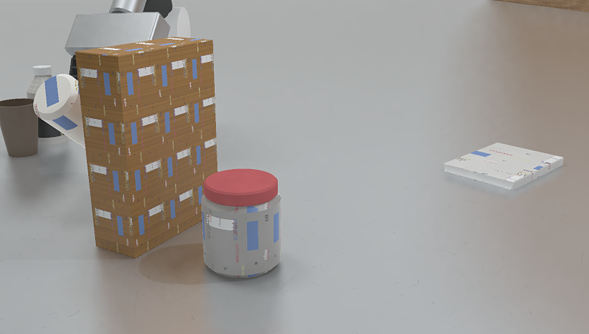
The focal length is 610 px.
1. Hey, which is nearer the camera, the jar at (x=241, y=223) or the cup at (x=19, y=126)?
The jar.
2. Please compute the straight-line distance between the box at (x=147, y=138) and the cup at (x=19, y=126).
0.444 m.
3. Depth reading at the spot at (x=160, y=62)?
0.656 m.
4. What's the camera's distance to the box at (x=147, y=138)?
0.658 m.
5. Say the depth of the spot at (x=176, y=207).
0.720 m.
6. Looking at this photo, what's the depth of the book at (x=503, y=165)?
0.947 m.
